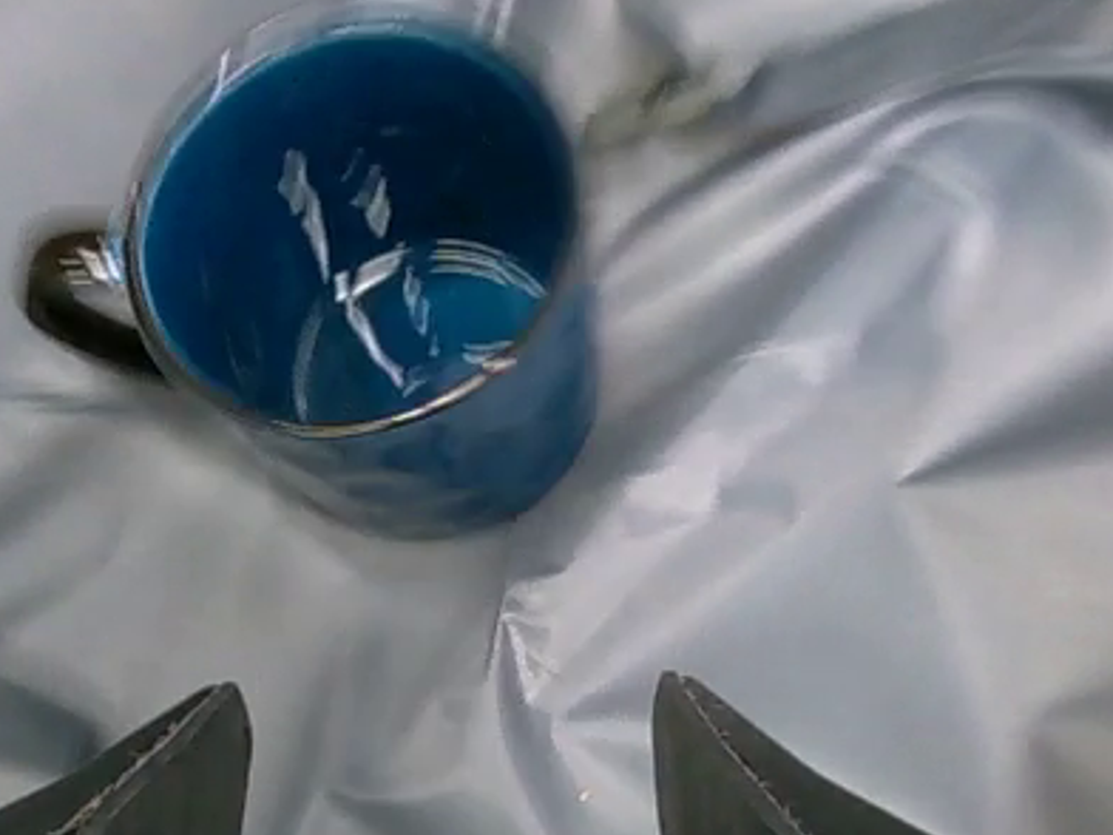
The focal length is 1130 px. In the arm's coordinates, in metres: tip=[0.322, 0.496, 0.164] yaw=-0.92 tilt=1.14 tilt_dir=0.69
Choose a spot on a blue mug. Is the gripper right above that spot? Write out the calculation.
Blue mug: pixel (364, 242)
Spot straight below the gripper: (501, 774)
Gap right in the image ≈ -0.030 m
Gap up in the image ≈ 0.124 m
Image right, in the arm's axes = (cos(yaw), sin(yaw)) = (cos(-0.92), sin(-0.92)) = (0.606, -0.796)
Image up, in the arm's axes = (-sin(yaw), cos(yaw)) = (0.796, 0.606)
Move = gap right · image right + gap up · image up = -0.030 · (0.606, -0.796) + 0.124 · (0.796, 0.606) = (0.081, 0.099) m
Target = tip + move = (0.322, 0.496) + (0.081, 0.099) = (0.403, 0.595) m
Length of the move = √(0.081² + 0.099²) = 0.128 m
Lined up (within 0.02 m)? 0.128 ≥ 0.02, so no
